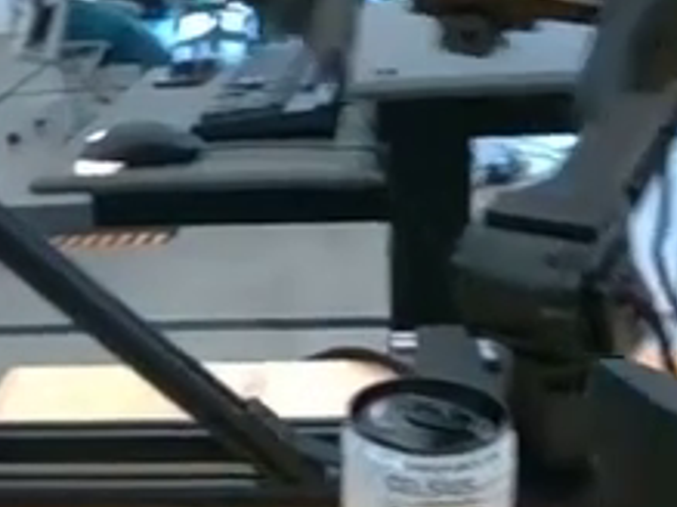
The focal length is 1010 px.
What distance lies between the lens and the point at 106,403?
65.9 centimetres

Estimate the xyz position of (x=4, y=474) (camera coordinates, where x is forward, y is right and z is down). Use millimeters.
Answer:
(569, -194, 129)

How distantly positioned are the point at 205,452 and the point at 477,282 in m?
0.187

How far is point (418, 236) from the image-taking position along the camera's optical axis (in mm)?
965

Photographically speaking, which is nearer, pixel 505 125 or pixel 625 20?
pixel 625 20

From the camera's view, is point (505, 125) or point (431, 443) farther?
point (505, 125)

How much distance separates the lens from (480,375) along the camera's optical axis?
0.631 m

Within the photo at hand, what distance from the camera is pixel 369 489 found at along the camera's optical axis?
1.113 feet

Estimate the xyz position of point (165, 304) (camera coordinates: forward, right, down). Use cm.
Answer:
(276.1, -48.2, 14.1)

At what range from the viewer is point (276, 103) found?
1090 millimetres

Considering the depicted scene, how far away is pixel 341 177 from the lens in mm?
962

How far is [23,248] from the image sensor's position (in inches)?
19.81

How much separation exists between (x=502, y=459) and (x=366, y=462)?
0.044 m

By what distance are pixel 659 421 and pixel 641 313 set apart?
0.470 meters

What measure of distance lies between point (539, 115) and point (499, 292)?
0.438 metres

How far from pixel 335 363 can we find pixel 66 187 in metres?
0.399

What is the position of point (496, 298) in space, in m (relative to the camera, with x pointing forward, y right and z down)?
(0.525, 0.076, 0.022)

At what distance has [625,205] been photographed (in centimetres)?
52.4

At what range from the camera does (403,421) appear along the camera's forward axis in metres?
0.349

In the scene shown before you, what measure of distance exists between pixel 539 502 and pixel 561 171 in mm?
170
